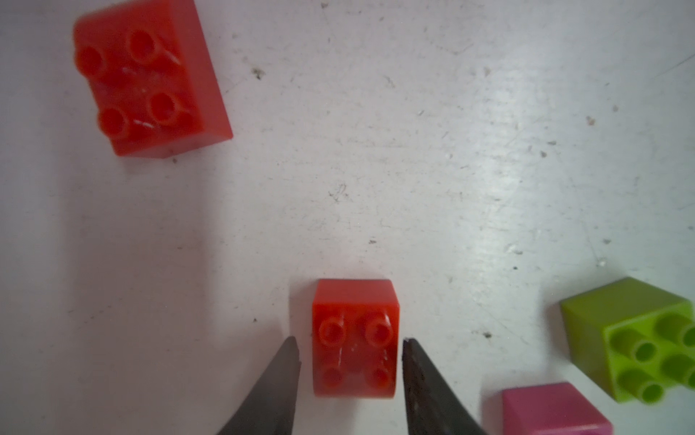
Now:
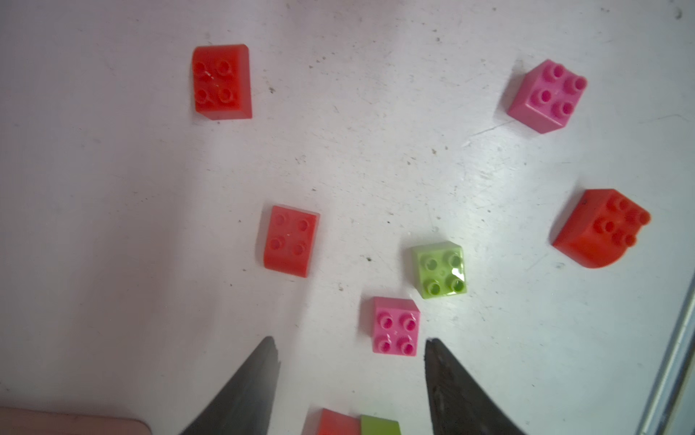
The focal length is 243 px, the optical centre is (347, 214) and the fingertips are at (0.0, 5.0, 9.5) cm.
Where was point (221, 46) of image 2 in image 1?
[131, 3]
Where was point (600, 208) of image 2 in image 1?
out of view
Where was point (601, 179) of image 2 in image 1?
out of view
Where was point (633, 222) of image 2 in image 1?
out of view
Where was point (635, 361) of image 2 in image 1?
out of view
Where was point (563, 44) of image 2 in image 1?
out of view
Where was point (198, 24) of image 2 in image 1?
out of view
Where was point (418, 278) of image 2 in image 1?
[604, 367]
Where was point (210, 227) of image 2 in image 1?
[210, 339]
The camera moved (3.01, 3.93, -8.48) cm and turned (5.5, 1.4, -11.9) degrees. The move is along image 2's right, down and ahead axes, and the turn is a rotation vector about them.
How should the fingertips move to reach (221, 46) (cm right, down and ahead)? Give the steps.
Same point in image 1: (131, 3)
Lens distortion: small, but non-square pixels can throw off triangulation
Estimated depth ≈ 16.2 cm
Right of the camera ≈ -8.4 cm
Down from the camera ≈ -10.5 cm
From the fingertips = (right, down, depth) − fingertips = (-8.4, -10.5, 16.2) − (0.0, 5.0, 9.5) = (-8.4, -15.5, 6.7) cm
Would the fingertips close on that exact spot? no
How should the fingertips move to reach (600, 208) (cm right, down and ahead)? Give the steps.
Same point in image 1: out of view, so can't triangulate
Estimated depth ≈ 16.6 cm
Right of the camera = (x − centre x) × depth ÷ focal length = (600 − 347) × 16.6 ÷ 243 = 17.3 cm
Down from the camera = (y − centre y) × depth ÷ focal length = (208 − 214) × 16.6 ÷ 243 = -0.4 cm
From the fingertips = (right, down, depth) − fingertips = (17.3, -0.4, 16.6) − (0.0, 5.0, 9.5) = (17.3, -5.4, 7.1) cm
Would the fingertips close on that exact spot? no
